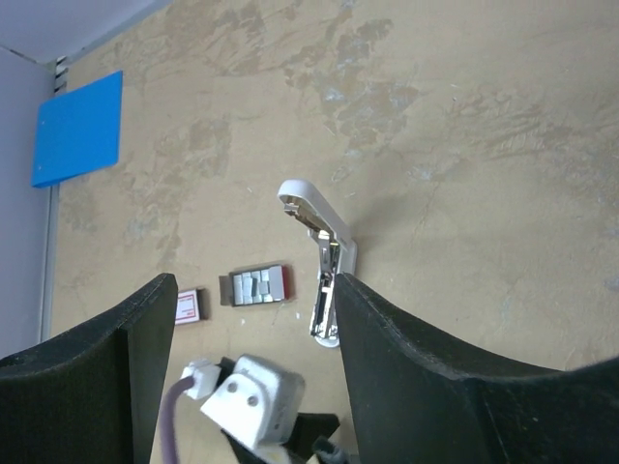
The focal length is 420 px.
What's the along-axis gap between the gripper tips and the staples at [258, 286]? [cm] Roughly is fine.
16

